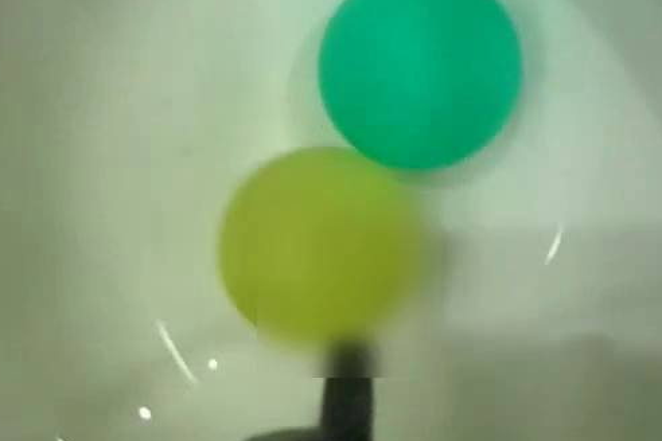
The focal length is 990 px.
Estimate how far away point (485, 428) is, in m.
0.23
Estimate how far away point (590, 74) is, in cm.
21.1
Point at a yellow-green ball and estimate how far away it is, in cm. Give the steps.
Pixel: (319, 245)
Edges: (251, 324), (391, 169)
Span in the image = sqrt((391 - 251)^2 + (324 - 169)^2) = 209 px
Real span ≈ 4.8 cm
Depth = focal length * real span / span in the image = 990 * 4.8 / 209 = 22.7 cm
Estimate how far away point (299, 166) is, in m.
0.22
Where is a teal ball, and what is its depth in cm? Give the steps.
Pixel: (420, 67)
Edges: (318, 67), (522, 67)
Span in the image = 522 - 318 = 204 px
Real span ≈ 4.3 cm
Depth = focal length * real span / span in the image = 990 * 4.3 / 204 = 20.9 cm
